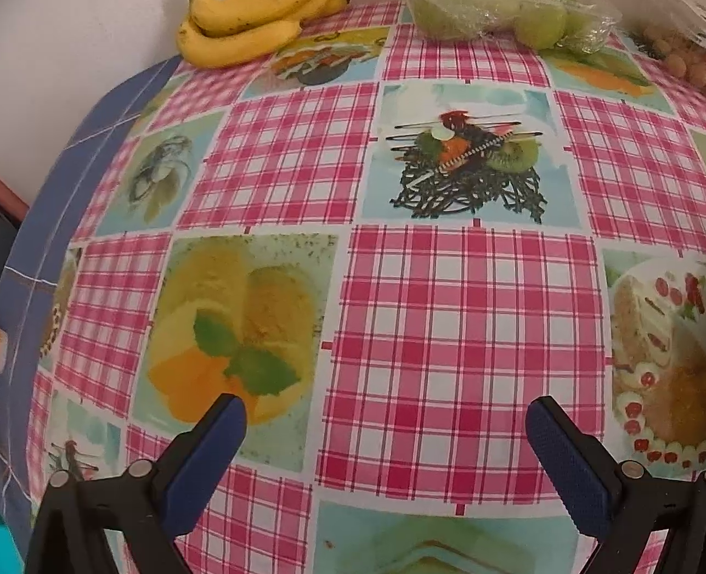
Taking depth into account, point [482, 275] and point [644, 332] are 85 mm apart.
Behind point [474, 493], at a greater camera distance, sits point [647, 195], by 26 mm.
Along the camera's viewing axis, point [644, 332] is 110 mm out.
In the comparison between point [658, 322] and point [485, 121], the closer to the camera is point [658, 322].
